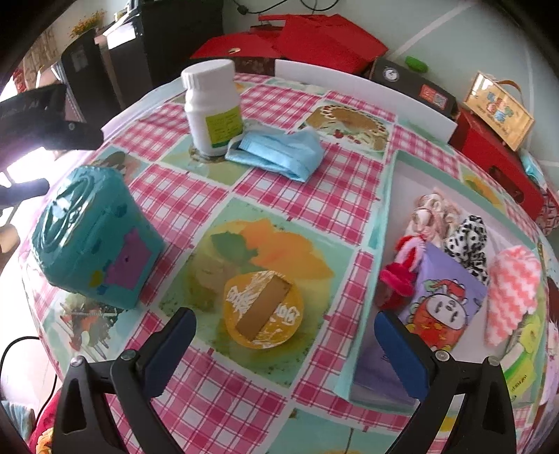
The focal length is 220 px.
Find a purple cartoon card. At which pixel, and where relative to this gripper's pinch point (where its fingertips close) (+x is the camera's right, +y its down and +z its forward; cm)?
(444, 307), offset (9.6, 0.1, -3.0)

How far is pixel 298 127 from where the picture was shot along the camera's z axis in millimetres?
247

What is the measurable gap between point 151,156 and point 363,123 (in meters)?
0.295

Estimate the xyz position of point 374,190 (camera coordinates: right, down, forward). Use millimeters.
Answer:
(92, -56, 199)

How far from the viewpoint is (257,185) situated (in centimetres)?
19.5

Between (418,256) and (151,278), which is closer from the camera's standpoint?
(418,256)

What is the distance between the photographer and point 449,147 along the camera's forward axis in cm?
26.2

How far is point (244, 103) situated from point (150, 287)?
11.41 inches

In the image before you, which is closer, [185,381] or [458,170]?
[185,381]

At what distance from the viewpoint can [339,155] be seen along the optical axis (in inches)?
8.73

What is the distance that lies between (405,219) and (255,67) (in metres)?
0.626

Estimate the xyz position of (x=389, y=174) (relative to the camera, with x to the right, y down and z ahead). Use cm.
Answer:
(9.5, -6.4, 16.8)

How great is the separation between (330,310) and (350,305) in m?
0.016

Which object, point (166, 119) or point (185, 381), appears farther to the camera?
point (166, 119)

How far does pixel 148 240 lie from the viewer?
135mm

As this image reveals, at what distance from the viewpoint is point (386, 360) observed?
11.0cm

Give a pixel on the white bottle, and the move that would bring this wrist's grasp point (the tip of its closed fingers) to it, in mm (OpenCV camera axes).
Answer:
[213,104], offset (-66, -167, 30)

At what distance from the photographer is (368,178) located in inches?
8.19

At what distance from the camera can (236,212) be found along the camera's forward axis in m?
0.179
